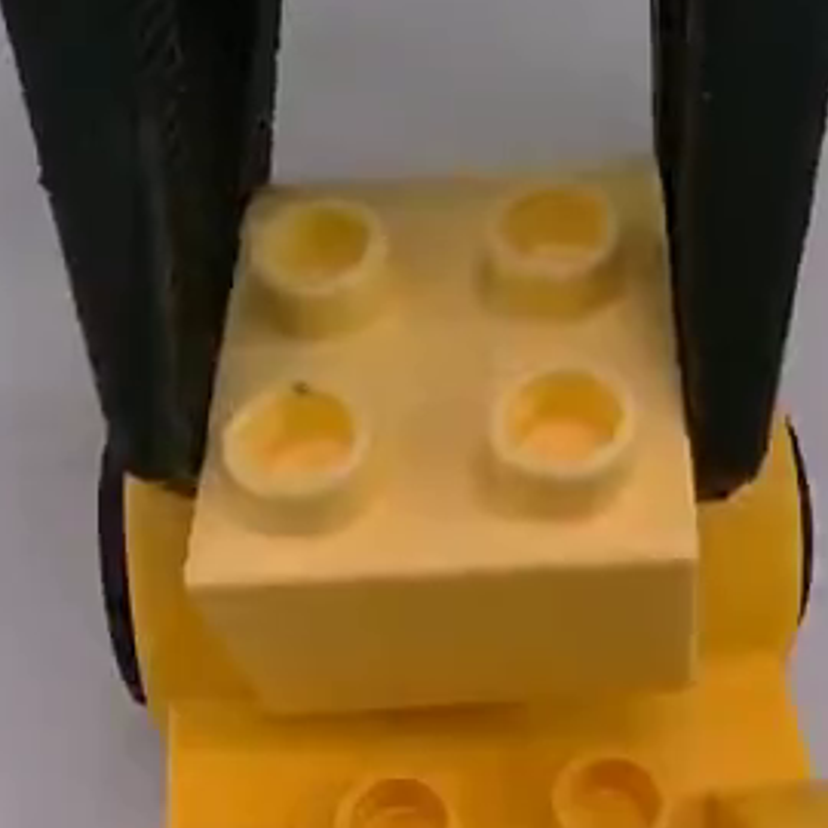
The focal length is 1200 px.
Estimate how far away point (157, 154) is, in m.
0.071
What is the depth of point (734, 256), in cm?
7.4
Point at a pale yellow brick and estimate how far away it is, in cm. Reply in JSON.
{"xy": [443, 538], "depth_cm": 7.7}
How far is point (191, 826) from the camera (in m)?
0.088
